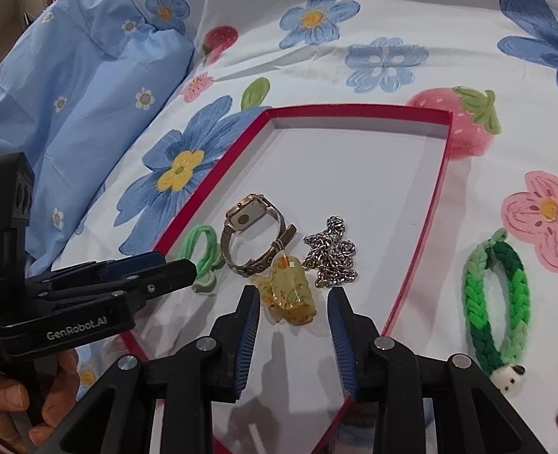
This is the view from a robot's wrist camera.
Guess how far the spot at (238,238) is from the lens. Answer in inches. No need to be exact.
9 inches.
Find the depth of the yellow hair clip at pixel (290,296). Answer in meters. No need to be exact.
0.15 meters.
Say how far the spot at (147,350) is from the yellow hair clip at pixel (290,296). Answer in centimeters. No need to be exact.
15 centimeters.
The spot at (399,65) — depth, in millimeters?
256 millimeters.
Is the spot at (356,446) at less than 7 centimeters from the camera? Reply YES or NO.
NO.
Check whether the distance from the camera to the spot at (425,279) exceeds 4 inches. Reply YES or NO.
YES.
